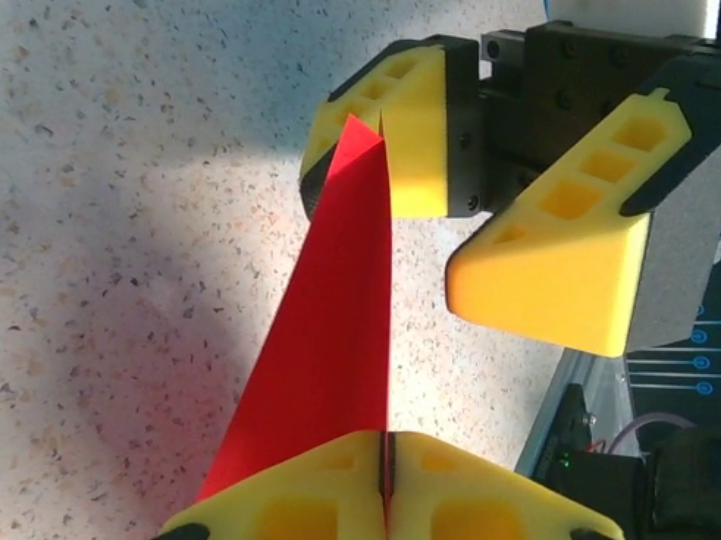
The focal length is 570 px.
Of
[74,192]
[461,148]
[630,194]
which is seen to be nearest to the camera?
[630,194]

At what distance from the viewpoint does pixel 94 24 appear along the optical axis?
0.16 m

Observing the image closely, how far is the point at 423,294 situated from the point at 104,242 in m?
0.18

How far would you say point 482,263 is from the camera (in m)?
0.11

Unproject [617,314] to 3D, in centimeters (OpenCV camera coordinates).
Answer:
(5.3, 0.9, 11.5)

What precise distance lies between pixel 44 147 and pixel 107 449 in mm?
81

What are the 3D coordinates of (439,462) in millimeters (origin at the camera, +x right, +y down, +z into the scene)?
(11, 26, 78)

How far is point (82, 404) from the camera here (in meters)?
0.15

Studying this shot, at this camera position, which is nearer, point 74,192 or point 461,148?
point 74,192

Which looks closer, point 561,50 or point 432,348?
point 561,50

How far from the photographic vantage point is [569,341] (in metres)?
0.12

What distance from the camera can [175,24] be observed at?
0.18 meters

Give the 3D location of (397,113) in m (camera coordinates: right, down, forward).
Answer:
(0.011, -0.046, 0.169)

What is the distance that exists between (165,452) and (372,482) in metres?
0.12

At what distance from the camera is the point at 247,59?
20.6 centimetres

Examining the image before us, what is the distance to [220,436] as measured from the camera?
0.19 metres

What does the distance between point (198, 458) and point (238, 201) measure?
0.278ft

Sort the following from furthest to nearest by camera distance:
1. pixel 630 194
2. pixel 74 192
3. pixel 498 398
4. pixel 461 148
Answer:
1. pixel 498 398
2. pixel 461 148
3. pixel 74 192
4. pixel 630 194

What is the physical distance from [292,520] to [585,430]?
510mm

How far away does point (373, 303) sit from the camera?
0.11m

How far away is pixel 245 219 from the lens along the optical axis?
201 mm

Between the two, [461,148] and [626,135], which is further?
[461,148]

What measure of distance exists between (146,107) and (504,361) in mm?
295
